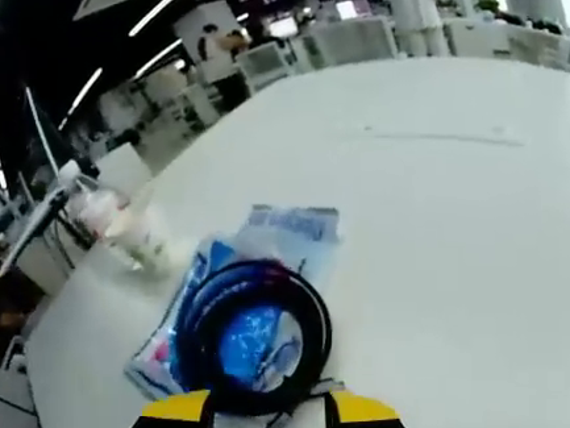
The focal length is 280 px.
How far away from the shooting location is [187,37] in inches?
152.88

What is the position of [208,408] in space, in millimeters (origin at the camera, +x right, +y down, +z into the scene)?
(-26, 67, 77)

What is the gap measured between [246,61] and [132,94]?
3.002m

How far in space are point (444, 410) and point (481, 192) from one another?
203 millimetres

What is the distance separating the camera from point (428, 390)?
0.403ft

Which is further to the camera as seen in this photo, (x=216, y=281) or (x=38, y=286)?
(x=38, y=286)

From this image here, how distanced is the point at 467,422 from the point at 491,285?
0.098 m

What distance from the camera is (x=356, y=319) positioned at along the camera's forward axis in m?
0.181

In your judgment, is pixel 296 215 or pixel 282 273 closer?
pixel 282 273

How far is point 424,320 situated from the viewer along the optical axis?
0.160 m

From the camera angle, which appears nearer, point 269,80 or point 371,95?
point 371,95

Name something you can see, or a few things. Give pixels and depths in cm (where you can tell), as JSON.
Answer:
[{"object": "blue packet", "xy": [281, 239], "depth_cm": 25.1}, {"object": "coiled cable", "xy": [254, 333]}]

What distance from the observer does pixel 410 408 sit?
119mm

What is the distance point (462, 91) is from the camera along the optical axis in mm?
426

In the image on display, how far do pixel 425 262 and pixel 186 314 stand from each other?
190mm

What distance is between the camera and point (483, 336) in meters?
0.132

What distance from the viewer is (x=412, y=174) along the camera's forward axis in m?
0.283

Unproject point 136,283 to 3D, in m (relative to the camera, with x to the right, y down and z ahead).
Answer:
(-0.196, 0.087, 0.320)
